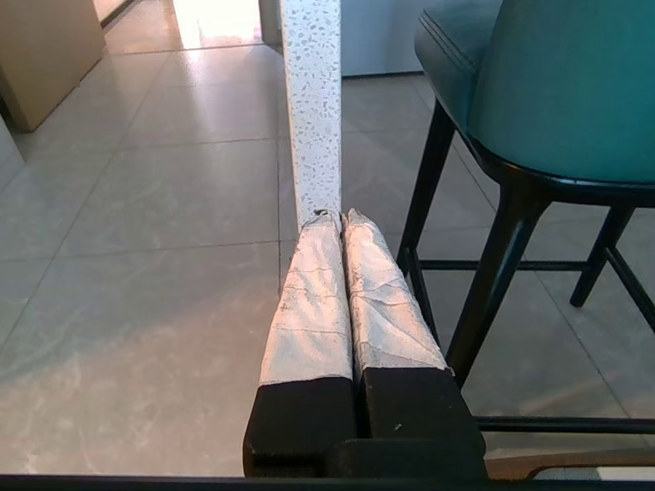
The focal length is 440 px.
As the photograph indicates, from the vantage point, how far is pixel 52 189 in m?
1.38

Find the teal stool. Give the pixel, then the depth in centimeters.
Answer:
(598, 88), 30.6 centimeters

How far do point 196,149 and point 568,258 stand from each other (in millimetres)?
1219

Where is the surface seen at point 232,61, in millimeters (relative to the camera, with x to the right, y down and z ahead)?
(-494, -955, 2270)

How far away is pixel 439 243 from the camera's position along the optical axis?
45.87 inches

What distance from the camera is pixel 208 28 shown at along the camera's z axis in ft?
9.05

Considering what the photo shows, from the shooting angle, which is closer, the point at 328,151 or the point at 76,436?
the point at 328,151

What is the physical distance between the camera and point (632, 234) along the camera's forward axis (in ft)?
3.86

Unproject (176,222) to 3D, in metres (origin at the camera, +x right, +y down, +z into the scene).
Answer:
(-0.432, -0.066, 1.240)

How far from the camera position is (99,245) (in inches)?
45.68

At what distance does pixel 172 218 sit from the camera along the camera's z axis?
4.127ft

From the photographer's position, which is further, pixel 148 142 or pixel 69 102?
pixel 69 102

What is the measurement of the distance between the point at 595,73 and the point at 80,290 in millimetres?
1086

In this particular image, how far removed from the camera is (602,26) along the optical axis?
0.921ft

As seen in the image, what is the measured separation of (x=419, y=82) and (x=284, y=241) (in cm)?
119.3

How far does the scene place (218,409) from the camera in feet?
2.61

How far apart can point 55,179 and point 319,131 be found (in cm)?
142.6
